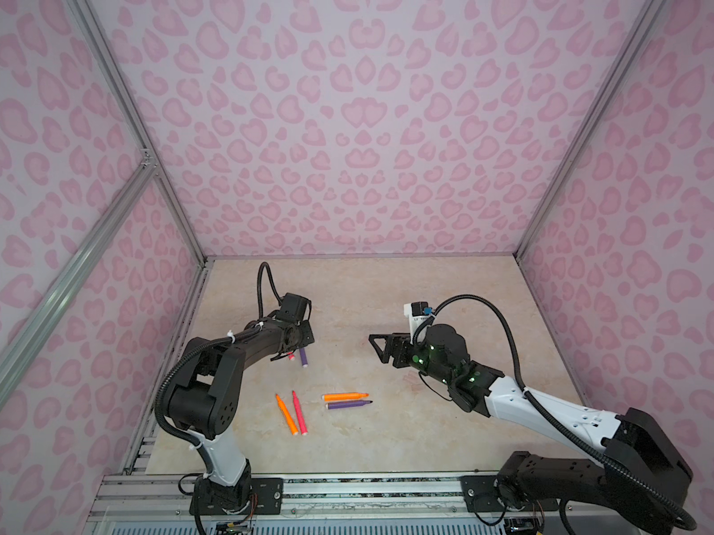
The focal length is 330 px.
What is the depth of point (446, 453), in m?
0.815
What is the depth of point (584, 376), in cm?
95.9
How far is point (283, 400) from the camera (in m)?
0.891
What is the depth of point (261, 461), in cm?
80.5
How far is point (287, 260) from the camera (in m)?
1.229
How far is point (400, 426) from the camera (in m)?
0.849
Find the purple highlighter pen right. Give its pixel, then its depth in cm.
(331, 405), 87.8 cm
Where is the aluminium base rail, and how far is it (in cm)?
(422, 496), 75.7 cm
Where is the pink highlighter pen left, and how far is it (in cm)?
(297, 407), 87.4 cm
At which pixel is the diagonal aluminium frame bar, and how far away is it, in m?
(105, 226), 0.752 m
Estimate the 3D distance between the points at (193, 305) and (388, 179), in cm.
76.2
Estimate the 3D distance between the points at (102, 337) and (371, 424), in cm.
68.7
